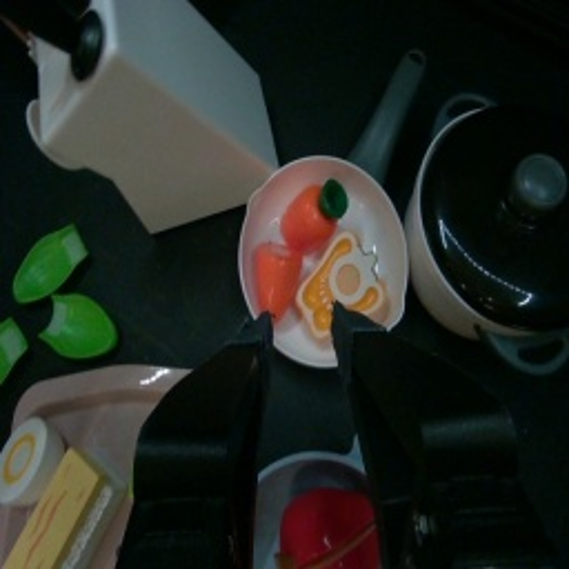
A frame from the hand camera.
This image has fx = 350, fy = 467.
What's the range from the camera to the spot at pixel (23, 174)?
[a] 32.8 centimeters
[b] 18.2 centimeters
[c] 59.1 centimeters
[a]
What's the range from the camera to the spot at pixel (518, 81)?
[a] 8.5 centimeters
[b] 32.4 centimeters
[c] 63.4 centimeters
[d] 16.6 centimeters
[b]
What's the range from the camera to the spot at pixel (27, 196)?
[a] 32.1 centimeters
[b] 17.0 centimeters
[a]
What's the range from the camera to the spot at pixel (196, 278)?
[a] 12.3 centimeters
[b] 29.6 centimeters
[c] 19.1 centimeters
[b]
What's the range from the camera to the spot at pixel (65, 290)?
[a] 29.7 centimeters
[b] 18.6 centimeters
[a]
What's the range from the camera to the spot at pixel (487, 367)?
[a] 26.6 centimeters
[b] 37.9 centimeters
[a]
